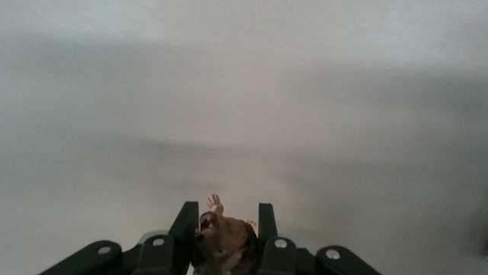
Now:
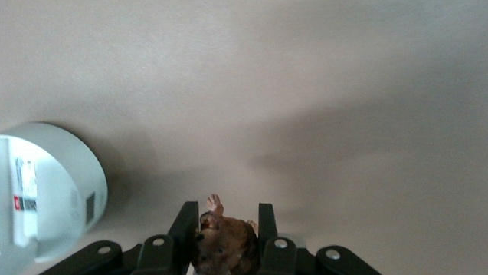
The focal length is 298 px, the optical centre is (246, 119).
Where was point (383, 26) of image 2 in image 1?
out of view
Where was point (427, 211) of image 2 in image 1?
[63, 177]
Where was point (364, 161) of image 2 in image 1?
[14, 112]
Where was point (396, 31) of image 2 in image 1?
[51, 4]
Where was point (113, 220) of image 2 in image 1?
out of view
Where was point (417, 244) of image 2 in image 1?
[52, 206]
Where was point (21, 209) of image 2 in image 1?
out of view
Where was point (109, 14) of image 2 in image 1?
out of view
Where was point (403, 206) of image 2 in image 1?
[43, 166]
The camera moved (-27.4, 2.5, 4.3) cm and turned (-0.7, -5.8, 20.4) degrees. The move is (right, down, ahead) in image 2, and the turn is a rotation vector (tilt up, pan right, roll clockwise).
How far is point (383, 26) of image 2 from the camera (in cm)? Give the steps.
In image 1: out of view, so can't triangulate
Estimated depth ≈ 21.9 cm
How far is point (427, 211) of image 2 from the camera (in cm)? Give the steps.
In image 1: (63, 177)
Lens distortion: small
With the camera's turn undone = (63, 177) rotated by (0.7, 5.8, -20.4) degrees = (131, 222)
Parallax in x = 131 - 427 = -296 px
Pixels from centre = 131 - 246 = -115 px
Depth = (focal length × move right - pixels from centre × move ahead) / parallax = (298 × (-27.4) - (-115) × 4.3) / (-296) = (-8165.2 - (-494.5)) / (-296) = -7670.7 / (-296) = 25.9 cm
